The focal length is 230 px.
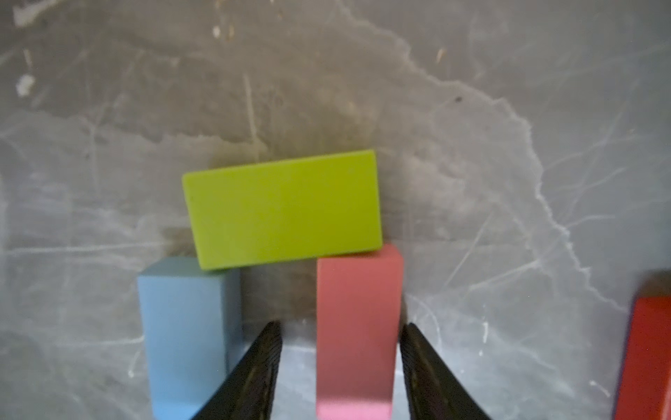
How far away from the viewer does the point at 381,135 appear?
0.09m

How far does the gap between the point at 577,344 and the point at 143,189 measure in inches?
7.37

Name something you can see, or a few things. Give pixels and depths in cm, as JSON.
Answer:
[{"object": "green block", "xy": [283, 208], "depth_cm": 7.5}, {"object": "pink block", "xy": [357, 320], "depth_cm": 8.1}, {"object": "light blue block", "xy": [185, 327], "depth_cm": 8.1}]

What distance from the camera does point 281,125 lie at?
0.277 ft

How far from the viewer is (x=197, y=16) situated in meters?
0.08

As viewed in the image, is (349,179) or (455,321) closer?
(349,179)

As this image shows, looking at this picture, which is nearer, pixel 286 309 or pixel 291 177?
pixel 291 177

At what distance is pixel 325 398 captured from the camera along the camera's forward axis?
86 mm

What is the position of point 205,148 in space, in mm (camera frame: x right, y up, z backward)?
(-48, 19, -85)

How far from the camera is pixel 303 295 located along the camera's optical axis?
9.6 centimetres

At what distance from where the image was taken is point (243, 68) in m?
0.08

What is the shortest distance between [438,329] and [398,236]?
0.04m

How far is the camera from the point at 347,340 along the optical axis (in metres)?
0.08

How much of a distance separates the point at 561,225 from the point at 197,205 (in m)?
0.13

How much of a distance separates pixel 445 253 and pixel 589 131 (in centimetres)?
6.6

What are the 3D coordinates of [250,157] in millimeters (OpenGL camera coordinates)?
(-32, 16, -86)

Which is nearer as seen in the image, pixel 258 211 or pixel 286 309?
pixel 258 211

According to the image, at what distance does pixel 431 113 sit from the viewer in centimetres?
8.4
